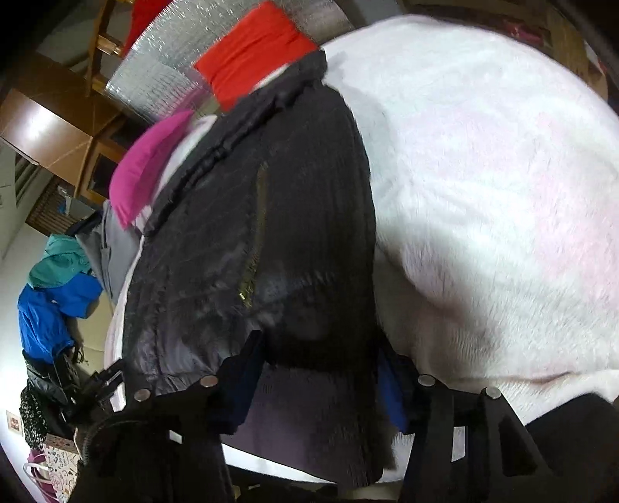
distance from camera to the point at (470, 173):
107 millimeters
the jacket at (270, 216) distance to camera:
163 millimeters
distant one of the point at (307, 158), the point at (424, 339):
The point at (307, 158)
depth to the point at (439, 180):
120 millimeters
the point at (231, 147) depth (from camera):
268 millimeters
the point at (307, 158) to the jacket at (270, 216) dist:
54 millimeters
